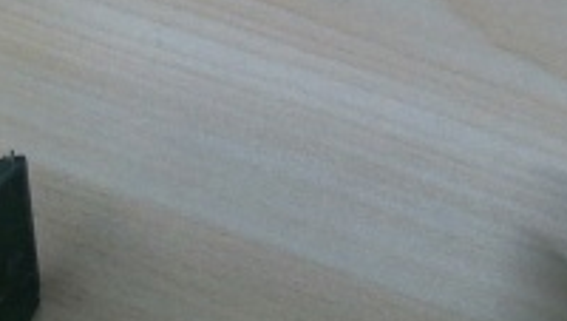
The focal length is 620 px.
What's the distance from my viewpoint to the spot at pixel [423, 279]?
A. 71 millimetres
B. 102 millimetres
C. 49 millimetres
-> B
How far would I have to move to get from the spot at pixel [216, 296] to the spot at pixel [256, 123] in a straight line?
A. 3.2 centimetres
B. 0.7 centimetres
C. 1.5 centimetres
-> A
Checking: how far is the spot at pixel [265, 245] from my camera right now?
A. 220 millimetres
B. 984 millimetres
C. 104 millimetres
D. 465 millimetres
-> C
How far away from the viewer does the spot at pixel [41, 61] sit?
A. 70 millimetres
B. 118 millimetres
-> B
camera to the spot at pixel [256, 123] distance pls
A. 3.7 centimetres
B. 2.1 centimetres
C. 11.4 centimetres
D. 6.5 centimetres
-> C
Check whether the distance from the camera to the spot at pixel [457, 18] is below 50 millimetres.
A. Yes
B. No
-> B
